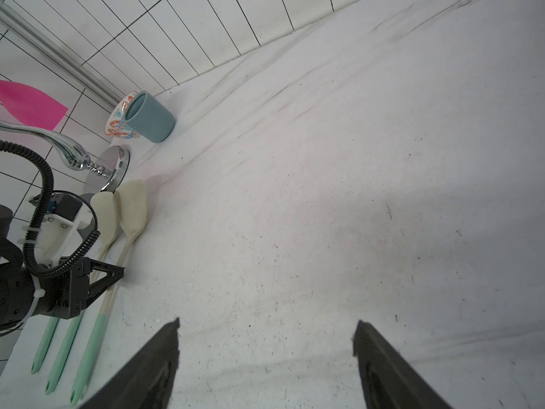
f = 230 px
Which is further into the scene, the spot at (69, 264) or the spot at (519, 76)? I'd go with the spot at (69, 264).
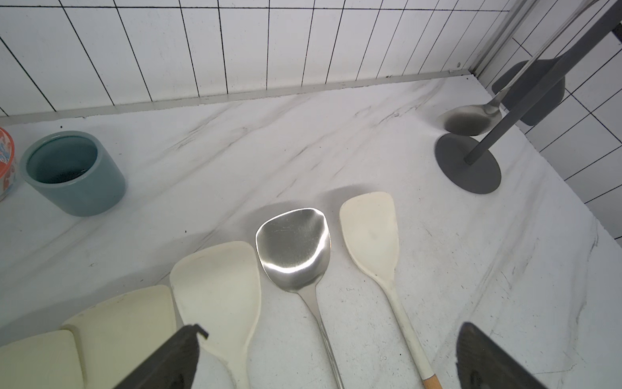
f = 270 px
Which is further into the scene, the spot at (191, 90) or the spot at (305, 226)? I'd go with the spot at (191, 90).
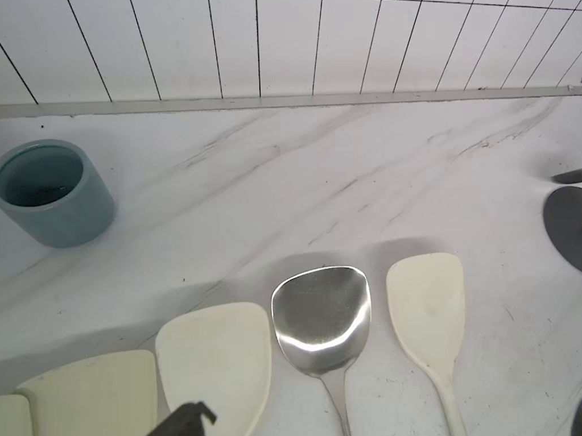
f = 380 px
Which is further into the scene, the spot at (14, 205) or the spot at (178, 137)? I'd go with the spot at (178, 137).
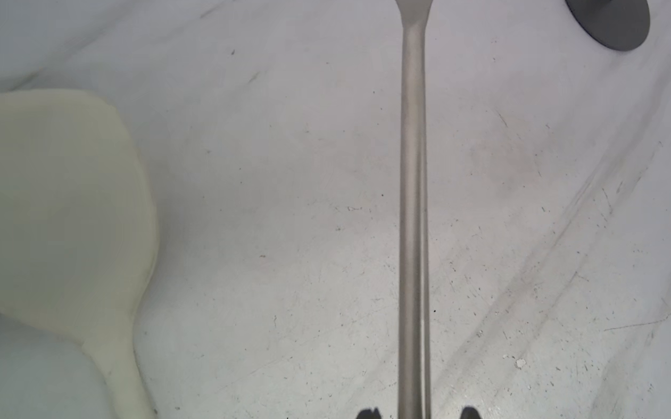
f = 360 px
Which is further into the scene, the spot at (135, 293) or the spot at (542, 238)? I'd go with the spot at (542, 238).
